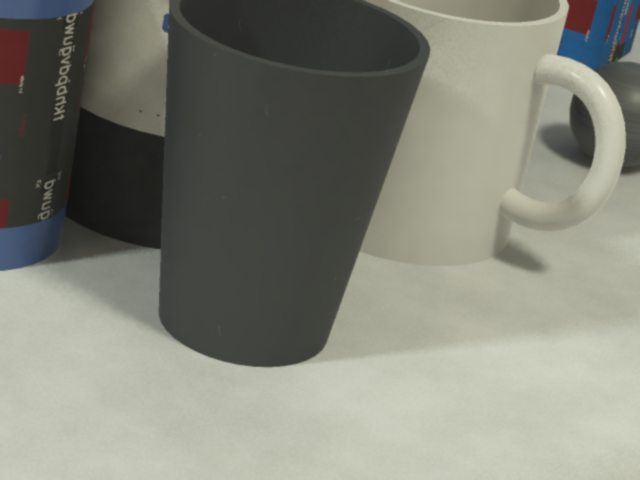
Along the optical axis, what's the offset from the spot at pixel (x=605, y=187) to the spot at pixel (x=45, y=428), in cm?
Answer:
-11.3 centimeters
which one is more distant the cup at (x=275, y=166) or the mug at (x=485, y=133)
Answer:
The mug
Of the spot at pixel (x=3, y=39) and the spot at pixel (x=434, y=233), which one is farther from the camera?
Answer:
The spot at pixel (x=434, y=233)
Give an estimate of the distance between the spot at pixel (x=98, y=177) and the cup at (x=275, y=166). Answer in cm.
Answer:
10.7 centimeters
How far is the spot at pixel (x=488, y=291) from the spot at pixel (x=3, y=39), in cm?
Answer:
18.8 centimeters
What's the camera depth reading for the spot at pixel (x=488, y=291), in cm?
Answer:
59.7 centimeters
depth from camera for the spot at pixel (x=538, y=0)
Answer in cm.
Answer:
62.4 centimeters
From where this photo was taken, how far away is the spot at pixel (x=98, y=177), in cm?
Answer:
57.4 centimeters
